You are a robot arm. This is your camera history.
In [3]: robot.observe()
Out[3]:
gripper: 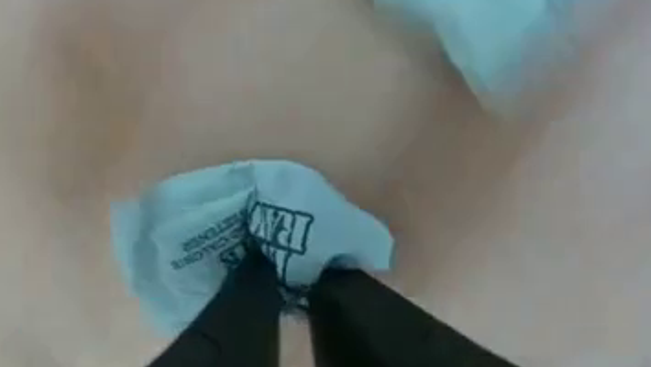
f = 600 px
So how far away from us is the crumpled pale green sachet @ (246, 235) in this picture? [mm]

105 millimeters.

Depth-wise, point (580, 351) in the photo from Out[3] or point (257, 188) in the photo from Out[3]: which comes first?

Point (257, 188) in the photo from Out[3].

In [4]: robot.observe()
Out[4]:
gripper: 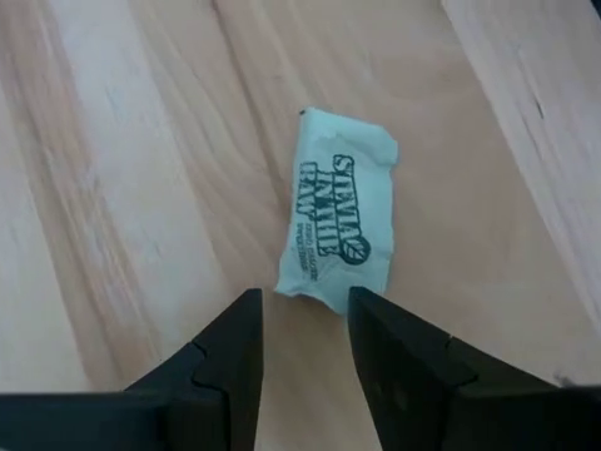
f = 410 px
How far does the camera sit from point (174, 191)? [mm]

121 millimeters.

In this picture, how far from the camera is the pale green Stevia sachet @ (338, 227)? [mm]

121 millimeters.

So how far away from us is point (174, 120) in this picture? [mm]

124 millimeters.

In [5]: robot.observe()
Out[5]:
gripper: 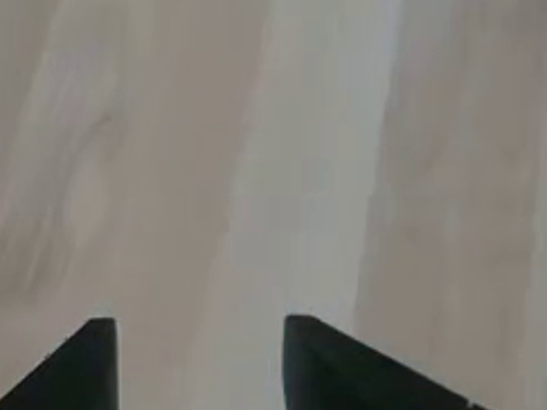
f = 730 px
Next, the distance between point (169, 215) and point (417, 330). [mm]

91 millimeters.

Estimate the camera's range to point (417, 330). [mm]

233 millimeters.

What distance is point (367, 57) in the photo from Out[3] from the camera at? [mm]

106 millimeters.

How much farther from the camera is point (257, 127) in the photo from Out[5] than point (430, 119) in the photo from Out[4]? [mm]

135 millimeters.

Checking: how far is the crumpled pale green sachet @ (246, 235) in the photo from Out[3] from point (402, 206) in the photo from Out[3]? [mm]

31 millimeters.

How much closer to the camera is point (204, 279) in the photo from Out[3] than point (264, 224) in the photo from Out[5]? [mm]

144 millimeters.

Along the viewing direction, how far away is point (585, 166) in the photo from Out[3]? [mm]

118 millimeters.

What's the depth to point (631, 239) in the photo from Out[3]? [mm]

124 millimeters.

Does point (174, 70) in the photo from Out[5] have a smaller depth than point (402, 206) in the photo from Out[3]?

No.

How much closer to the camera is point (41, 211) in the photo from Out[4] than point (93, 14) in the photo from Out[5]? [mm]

184 millimeters.

